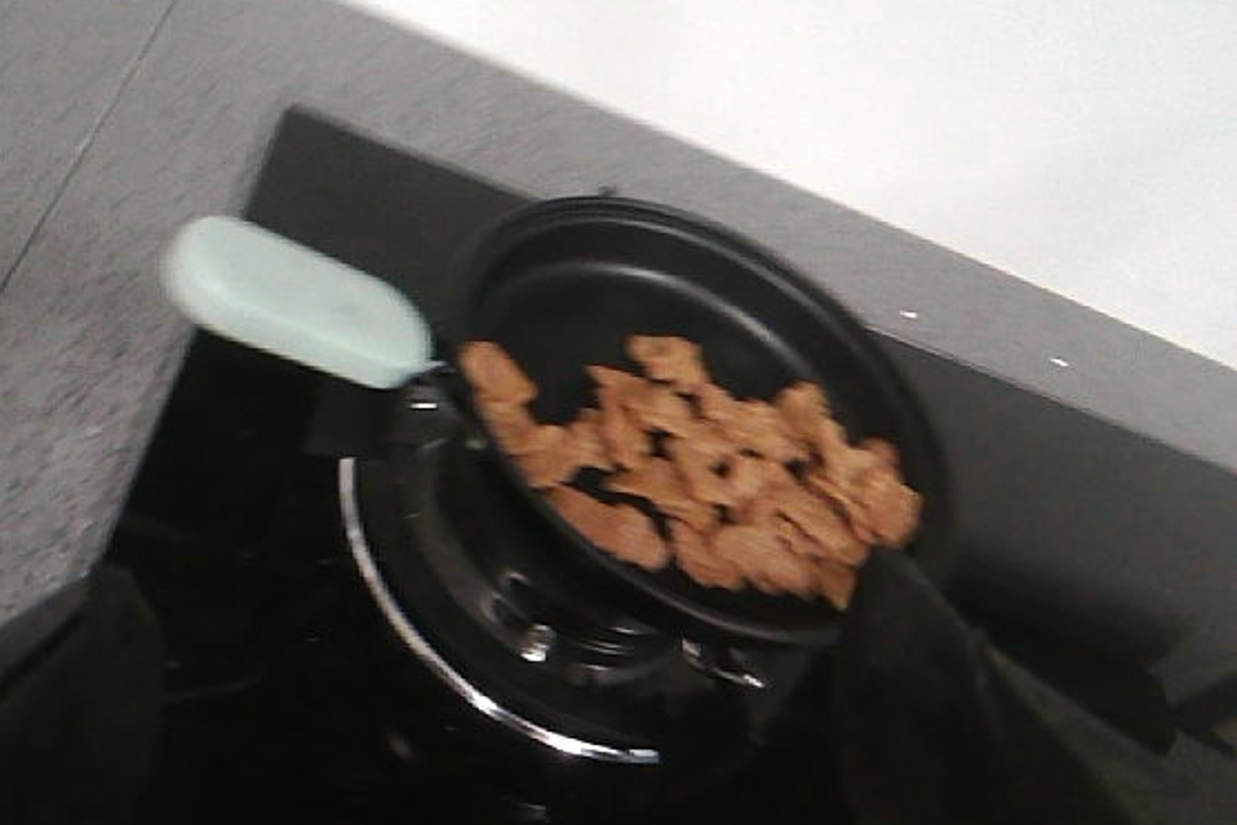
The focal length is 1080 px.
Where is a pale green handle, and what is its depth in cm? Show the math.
Pixel: (269, 293)
Endpoints: (166, 250), (430, 360)
Size in pixels = √((430 − 166)² + (360 − 250)²) = 286 px
True size ≈ 6.8 cm
Depth = focal length × true size ÷ size in pixels = 1080 × 6.8 ÷ 286 = 25.7 cm
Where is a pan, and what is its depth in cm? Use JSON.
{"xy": [575, 276], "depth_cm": 36.7}
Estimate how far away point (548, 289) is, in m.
0.359
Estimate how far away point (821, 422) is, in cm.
34.7
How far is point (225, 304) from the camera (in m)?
0.236
